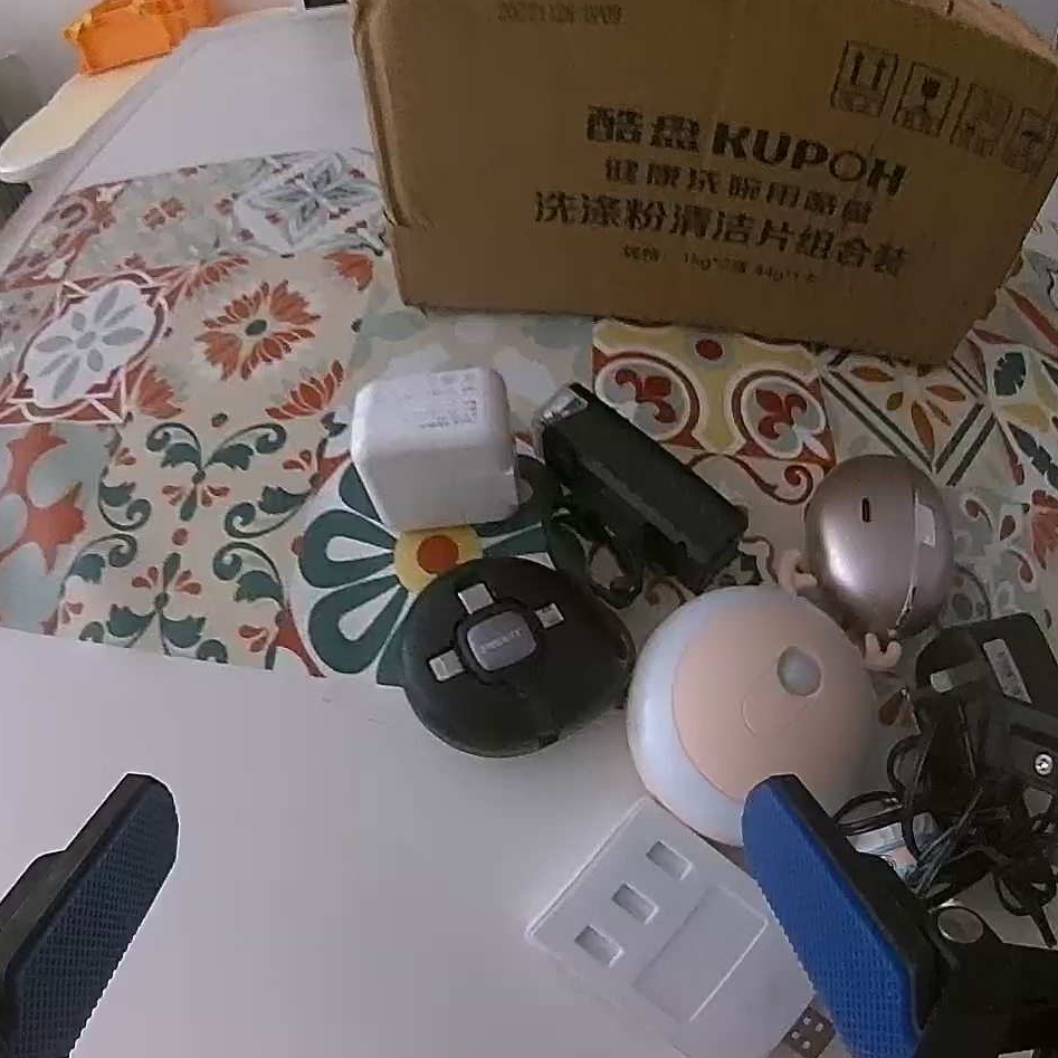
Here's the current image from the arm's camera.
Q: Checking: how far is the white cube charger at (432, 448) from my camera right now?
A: ~179 millimetres
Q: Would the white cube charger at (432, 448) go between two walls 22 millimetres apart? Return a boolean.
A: false
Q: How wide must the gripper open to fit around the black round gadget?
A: ~57 millimetres
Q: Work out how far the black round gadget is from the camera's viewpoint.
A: ~172 millimetres
